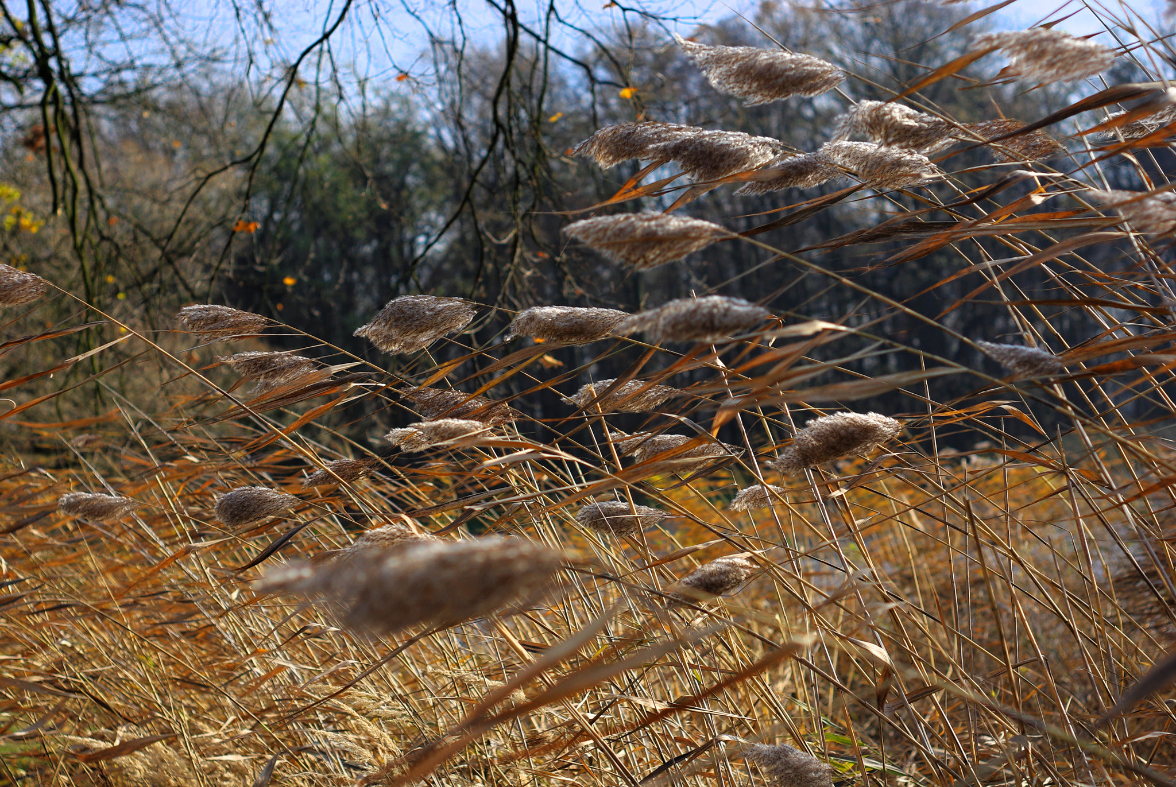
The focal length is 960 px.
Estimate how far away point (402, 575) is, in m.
0.722
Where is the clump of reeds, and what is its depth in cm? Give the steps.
Location: (424, 581)
Endpoints: (259, 590), (557, 569)
Apparent size = sqrt((557 - 259)^2 + (590 - 569)^2) = 299 px
True size: about 23.0 cm
Distance from the camera = focal length * true size / apparent size = 960 * 23.0 / 299 = 73.8 cm
